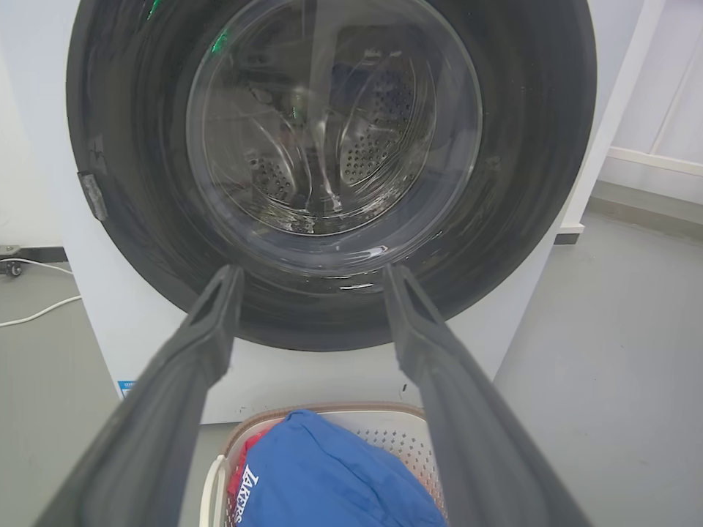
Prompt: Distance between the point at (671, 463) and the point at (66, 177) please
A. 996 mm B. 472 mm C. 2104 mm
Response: A

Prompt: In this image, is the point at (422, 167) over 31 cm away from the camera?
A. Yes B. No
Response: A

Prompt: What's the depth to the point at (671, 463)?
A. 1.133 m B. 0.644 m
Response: B

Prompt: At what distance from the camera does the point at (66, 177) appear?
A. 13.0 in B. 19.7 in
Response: A

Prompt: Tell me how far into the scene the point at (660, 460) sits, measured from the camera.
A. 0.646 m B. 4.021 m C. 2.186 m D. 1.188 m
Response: A

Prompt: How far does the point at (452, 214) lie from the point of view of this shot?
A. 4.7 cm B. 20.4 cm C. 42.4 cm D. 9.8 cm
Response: C

